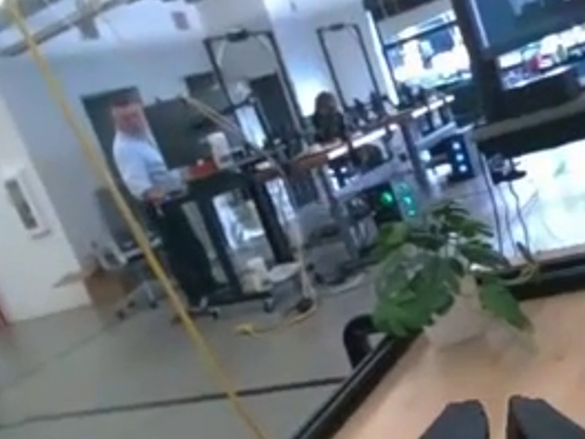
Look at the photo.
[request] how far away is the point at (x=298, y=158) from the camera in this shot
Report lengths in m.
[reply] I'd estimate 4.77 meters.
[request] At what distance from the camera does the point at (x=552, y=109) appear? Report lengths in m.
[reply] I'd estimate 1.17 meters.
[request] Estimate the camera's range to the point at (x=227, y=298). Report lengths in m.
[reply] Roughly 4.86 meters from the viewpoint.
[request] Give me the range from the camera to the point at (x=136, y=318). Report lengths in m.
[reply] About 5.06 meters.
